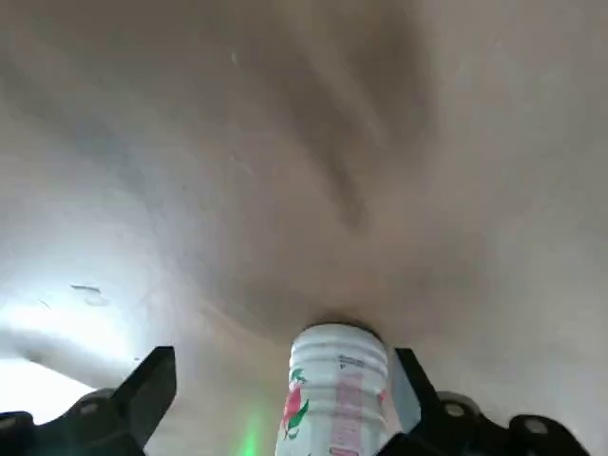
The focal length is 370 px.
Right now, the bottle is 76 mm from the gripper tips.
